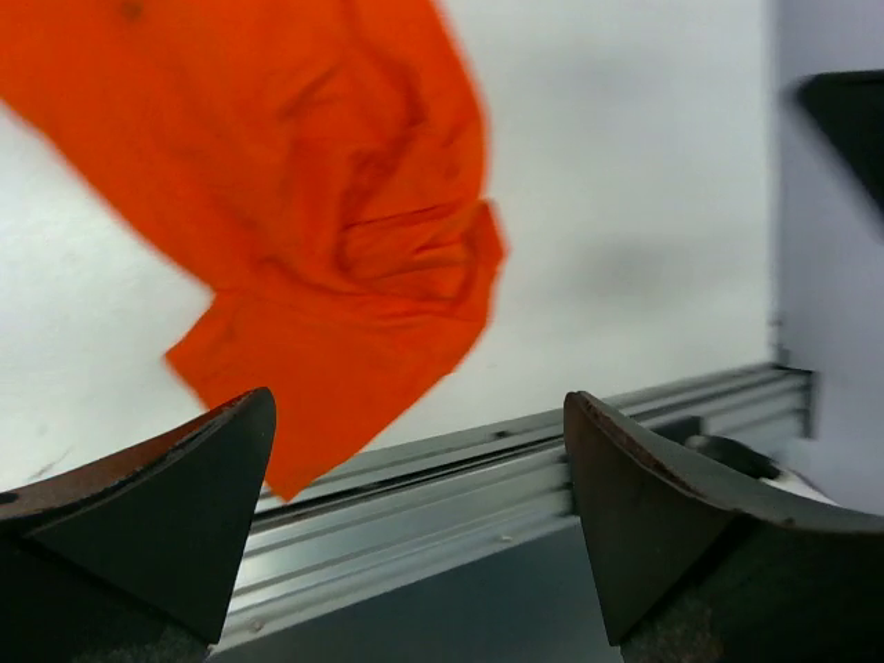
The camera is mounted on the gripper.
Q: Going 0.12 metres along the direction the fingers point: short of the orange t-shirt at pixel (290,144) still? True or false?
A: true
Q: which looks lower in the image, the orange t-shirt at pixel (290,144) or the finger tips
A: the finger tips
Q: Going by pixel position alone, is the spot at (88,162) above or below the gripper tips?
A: above
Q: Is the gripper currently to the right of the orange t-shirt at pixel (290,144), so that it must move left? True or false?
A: true
